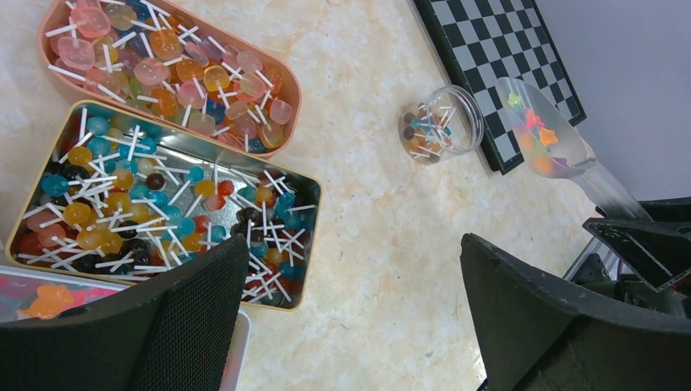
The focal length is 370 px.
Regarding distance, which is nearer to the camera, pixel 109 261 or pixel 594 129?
pixel 109 261

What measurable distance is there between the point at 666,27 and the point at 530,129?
1.502 ft

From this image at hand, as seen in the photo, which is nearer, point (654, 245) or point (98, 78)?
point (98, 78)

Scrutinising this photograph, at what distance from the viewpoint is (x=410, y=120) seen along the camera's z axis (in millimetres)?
449

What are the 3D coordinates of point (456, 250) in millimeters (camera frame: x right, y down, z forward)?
(142, 70, 464)

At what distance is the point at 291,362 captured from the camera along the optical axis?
1.081 feet

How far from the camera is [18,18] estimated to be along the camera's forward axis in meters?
0.28

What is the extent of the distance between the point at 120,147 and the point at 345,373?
280mm

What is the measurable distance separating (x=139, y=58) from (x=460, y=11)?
0.46m

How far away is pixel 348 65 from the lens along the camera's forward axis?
438 millimetres

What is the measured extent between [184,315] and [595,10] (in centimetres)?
81.5

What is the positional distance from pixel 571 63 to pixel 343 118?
0.55m

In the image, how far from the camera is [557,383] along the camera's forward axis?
0.08 m

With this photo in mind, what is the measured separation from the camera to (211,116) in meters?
0.31

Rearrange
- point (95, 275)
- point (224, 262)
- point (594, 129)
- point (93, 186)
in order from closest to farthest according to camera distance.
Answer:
point (224, 262), point (95, 275), point (93, 186), point (594, 129)

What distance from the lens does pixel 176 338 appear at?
3.52 inches

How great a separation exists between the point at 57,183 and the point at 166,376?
224 mm

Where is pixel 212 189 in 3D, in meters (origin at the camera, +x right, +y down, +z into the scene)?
(-0.113, -0.005, 0.313)

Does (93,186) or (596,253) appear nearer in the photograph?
(93,186)

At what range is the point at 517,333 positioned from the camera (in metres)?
0.10

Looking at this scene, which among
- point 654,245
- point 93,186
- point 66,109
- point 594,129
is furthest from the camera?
point 594,129

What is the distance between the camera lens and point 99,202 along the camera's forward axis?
0.26 meters

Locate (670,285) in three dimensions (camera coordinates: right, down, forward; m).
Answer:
(0.281, 0.078, 0.305)
